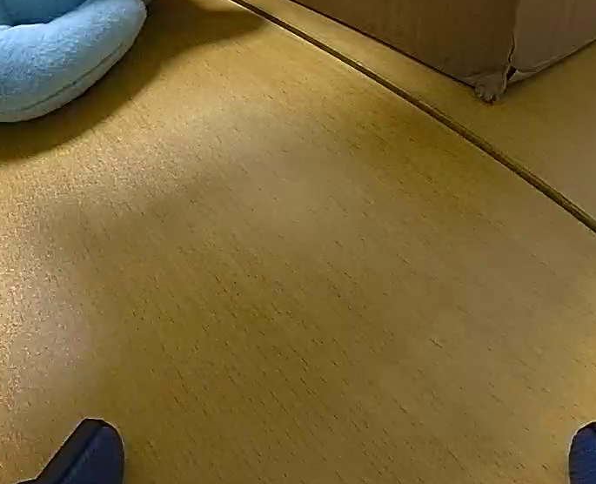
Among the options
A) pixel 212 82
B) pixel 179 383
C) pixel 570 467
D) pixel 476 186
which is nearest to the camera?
pixel 570 467

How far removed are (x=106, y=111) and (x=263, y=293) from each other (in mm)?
115

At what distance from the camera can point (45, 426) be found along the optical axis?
0.394 feet

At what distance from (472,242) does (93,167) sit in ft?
0.43

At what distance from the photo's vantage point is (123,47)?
0.20 meters

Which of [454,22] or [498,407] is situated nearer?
[498,407]

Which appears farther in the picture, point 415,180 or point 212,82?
point 212,82

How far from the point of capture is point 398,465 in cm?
10.9

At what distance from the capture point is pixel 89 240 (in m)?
0.16

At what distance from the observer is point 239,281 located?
145 mm

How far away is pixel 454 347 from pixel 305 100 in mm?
111

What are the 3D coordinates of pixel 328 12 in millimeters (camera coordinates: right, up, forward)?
(12, 106, 230)

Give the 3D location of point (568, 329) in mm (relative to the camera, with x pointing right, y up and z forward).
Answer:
(71, -23, 126)

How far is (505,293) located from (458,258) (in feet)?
0.06

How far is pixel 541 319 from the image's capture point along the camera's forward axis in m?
0.13

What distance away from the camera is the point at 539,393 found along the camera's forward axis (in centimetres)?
11.6

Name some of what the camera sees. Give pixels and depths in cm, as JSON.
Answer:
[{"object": "blue plush", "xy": [8, 0], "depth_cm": 18.3}]

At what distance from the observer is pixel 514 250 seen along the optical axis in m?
0.14
